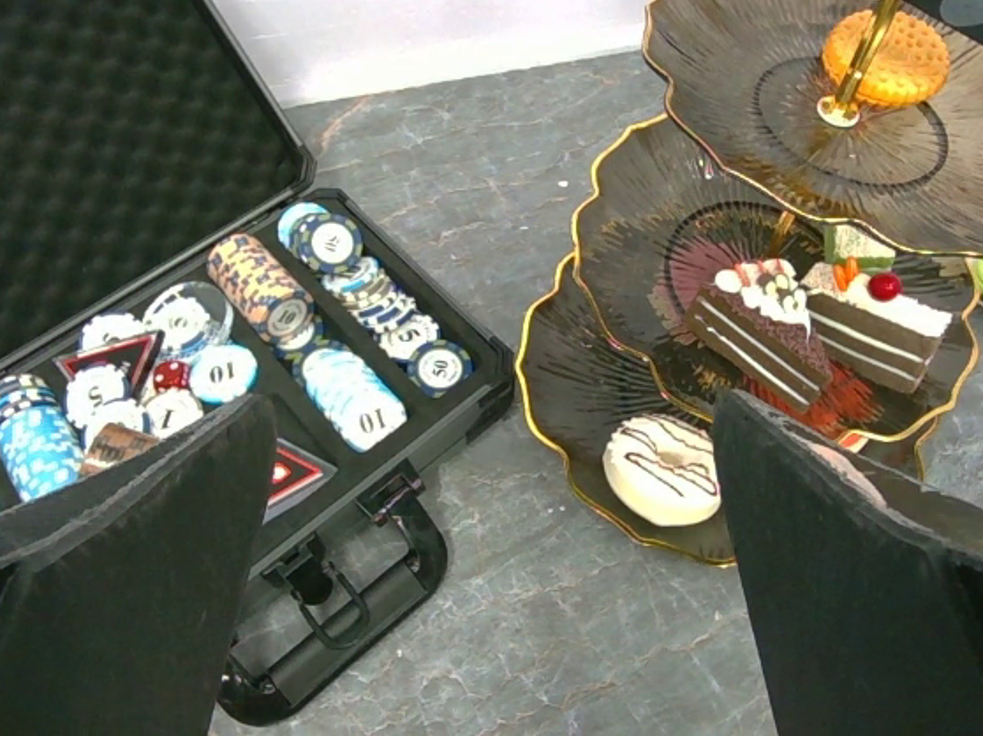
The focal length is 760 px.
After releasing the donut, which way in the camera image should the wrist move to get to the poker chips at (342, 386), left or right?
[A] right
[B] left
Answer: B
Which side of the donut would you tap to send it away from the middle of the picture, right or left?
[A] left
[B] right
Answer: A
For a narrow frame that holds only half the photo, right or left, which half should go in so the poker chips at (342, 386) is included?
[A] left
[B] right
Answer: A
